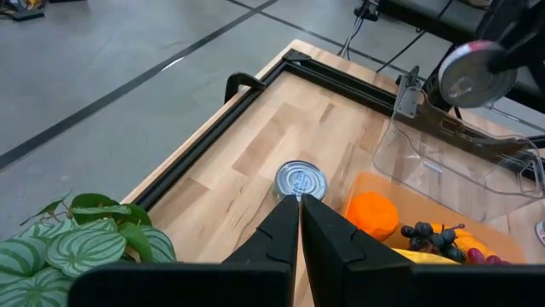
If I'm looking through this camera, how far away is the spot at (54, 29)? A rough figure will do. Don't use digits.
Two hundred five centimetres
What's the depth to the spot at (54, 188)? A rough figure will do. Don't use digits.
One hundred twenty-five centimetres
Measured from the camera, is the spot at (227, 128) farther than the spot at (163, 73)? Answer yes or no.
No
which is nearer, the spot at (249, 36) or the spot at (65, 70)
The spot at (65, 70)
